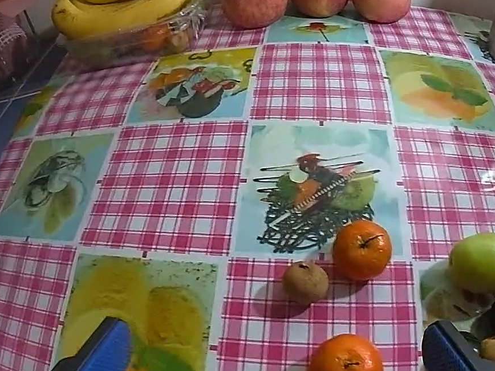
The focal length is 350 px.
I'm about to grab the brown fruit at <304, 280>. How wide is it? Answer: 0.026m
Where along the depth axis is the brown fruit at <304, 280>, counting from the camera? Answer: 0.199m
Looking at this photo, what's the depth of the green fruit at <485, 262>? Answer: 0.182m
